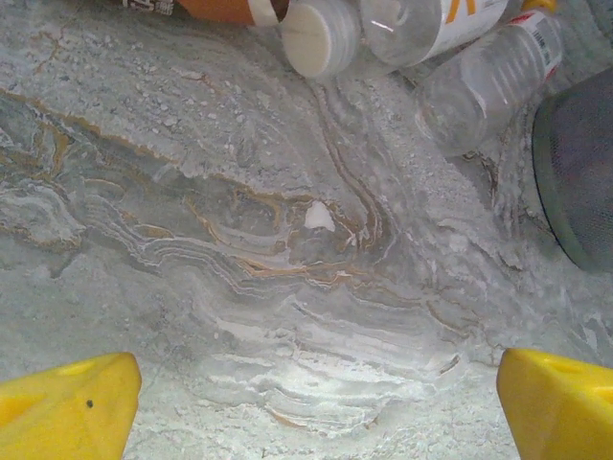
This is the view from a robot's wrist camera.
### Suppose the bottle seen at (473, 95) and a cup placed at the exact middle of the image trade positions. Which way does the bottle seen at (473, 95) travel, right or left?
[A] left
[B] right
A

### A pointer held at the bottle seen at (473, 95) should indicate the white cap seen at (320, 29). Which way in the image does it aim horizontally, left or right?
[A] right
[B] left
B

